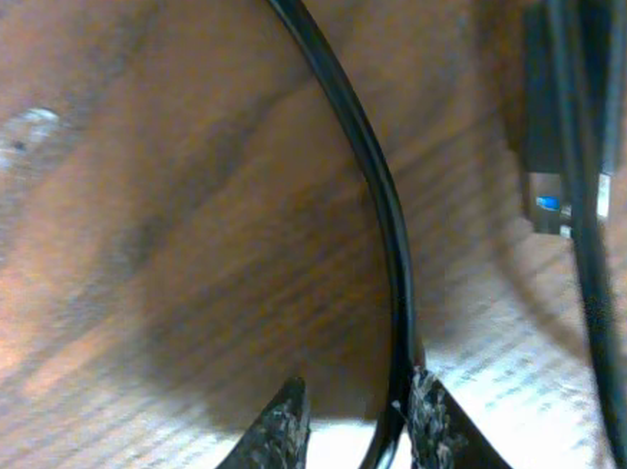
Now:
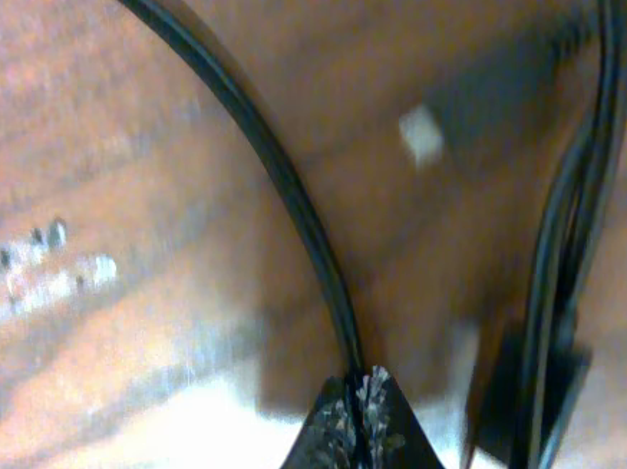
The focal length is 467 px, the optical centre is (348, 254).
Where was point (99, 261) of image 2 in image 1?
[34, 116]
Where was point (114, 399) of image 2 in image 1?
[91, 277]
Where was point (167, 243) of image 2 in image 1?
[105, 71]
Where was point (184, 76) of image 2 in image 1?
out of view
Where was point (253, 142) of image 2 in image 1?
out of view
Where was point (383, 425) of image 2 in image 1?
on the gripper
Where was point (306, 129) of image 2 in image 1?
out of view
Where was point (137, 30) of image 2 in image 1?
out of view
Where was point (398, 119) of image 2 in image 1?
out of view
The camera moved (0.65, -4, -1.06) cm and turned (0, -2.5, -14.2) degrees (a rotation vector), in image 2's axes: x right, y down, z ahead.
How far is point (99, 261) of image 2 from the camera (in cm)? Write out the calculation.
In image 1: (34, 116)
Lens distortion: small
Without the rotation = (34, 116) rotated by (0, 2.5, 14.2) degrees = (104, 51)
Shift in y = 51 − 261 = -210 px
Pixels from centre = 51 − 254 = -203 px
Depth = (focal length × move down − pixels from centre × move ahead) ÷ shift = (467 × (-4) − (-203) × (-1.06)) ÷ (-210) = (-1868 − 215.18) ÷ (-210) = -2083.18 ÷ (-210) = 9.9 cm
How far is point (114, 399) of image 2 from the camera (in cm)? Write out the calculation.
In image 1: (91, 277)
Lens distortion: small
Without the rotation = (91, 277) rotated by (0, 2.5, 14.2) degrees = (119, 217)
Shift in y = 217 − 399 = -182 px
Pixels from centre = 217 − 254 = -37 px
Depth = (focal length × move down − pixels from centre × move ahead) ÷ shift = (467 × (-4) − (-37) × (-1.06)) ÷ (-182) = (-1868 − 39.22) ÷ (-182) = -1907.22 ÷ (-182) = 10.5 cm
